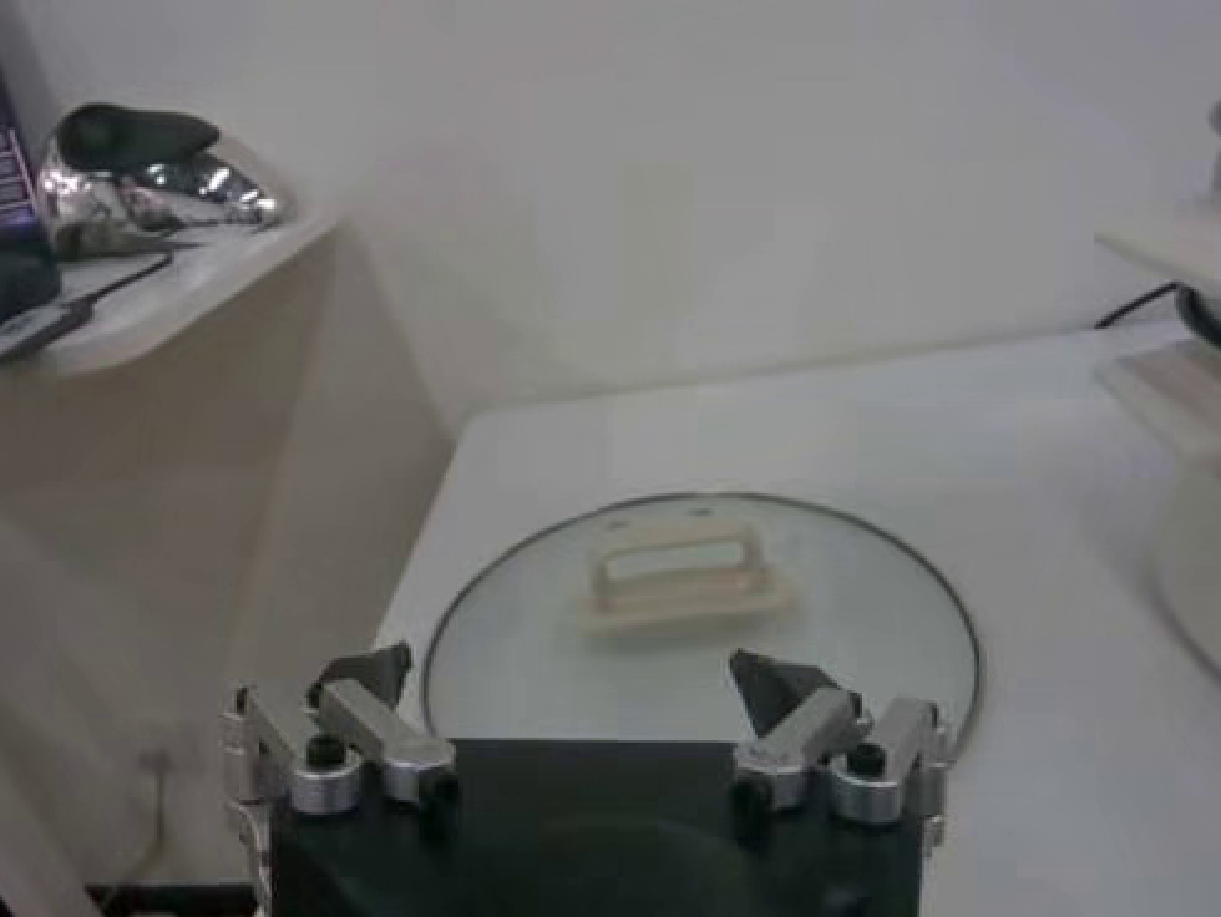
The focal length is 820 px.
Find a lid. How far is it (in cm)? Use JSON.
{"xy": [591, 634], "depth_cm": 45.2}
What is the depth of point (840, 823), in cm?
14.8
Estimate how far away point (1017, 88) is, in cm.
60.2
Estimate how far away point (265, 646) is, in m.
0.947
